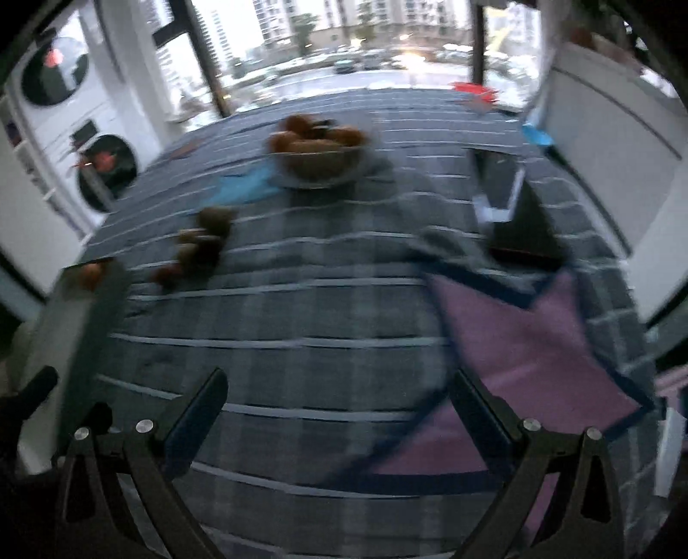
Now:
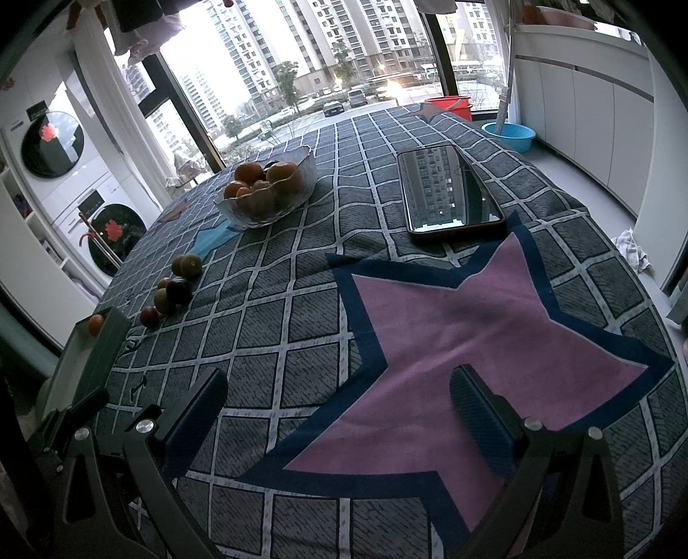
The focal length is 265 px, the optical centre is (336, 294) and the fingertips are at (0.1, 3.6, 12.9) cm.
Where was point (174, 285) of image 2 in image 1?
[205, 243]
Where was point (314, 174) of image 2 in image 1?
[374, 145]
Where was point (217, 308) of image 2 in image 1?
[262, 280]
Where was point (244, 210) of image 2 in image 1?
[295, 167]
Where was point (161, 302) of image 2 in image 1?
[186, 260]
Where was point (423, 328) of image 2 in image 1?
[498, 344]
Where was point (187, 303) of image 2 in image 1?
[215, 265]
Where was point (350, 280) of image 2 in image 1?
[432, 280]
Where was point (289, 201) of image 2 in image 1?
[346, 169]
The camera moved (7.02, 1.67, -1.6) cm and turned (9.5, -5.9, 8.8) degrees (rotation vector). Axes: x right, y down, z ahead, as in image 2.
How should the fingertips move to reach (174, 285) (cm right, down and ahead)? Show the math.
Match in image 1: (205, 243)
Lens distortion: too large to triangulate
Estimated depth ≈ 22.9 cm
Right of the camera ≈ -16.2 cm
Down from the camera ≈ -0.8 cm
Offset = (right, down, depth) − fingertips = (-16.2, -0.8, 22.9) − (0.1, 3.6, 12.9) = (-16.3, -4.4, 10.0) cm
If I closed now, would that point be between the fingertips? no
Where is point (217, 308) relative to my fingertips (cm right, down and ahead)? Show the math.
Match in image 1: (262, 280)
Lens distortion: too large to triangulate
Estimated depth ≈ 21.2 cm
Right of the camera ≈ -10.3 cm
Down from the camera ≈ 1.2 cm
Offset = (right, down, depth) − fingertips = (-10.3, 1.2, 21.2) − (0.1, 3.6, 12.9) = (-10.4, -2.4, 8.3) cm
If I closed now, would that point be between the fingertips? no
